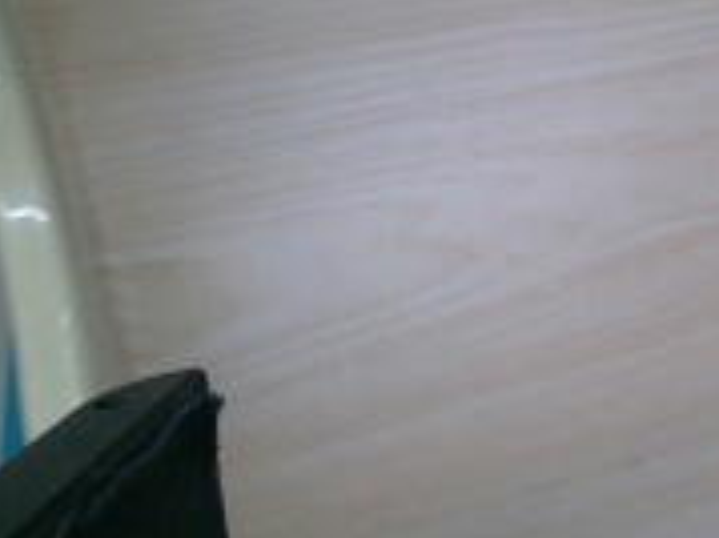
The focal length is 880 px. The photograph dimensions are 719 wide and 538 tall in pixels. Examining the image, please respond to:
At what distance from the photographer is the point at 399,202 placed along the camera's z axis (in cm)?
30.7

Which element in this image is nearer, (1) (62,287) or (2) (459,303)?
(1) (62,287)

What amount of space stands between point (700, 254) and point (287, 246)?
0.151 m

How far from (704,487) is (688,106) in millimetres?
145

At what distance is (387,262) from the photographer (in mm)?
303

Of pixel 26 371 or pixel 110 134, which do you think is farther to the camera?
pixel 110 134

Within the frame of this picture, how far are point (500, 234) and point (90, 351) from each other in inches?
7.18

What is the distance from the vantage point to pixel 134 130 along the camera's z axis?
11.92 inches

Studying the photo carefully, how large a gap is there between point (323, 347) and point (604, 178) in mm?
119

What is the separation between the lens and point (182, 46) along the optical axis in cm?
30.8

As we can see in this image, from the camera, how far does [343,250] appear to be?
0.994 ft

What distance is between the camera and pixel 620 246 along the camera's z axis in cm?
31.1

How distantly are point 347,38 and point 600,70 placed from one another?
0.092m

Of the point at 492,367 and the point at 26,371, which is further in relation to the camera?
the point at 492,367

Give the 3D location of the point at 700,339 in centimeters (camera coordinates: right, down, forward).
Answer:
(12.7, 2.6, 30.9)

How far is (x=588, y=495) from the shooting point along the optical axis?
29.6 cm

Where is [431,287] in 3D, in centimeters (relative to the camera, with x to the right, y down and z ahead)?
(2.6, 0.6, 30.3)

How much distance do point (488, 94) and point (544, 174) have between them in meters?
0.035

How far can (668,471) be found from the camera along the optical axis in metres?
0.300

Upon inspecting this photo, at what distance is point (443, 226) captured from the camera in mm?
307

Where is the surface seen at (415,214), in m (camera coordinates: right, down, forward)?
(0.020, -0.019, 0.307)
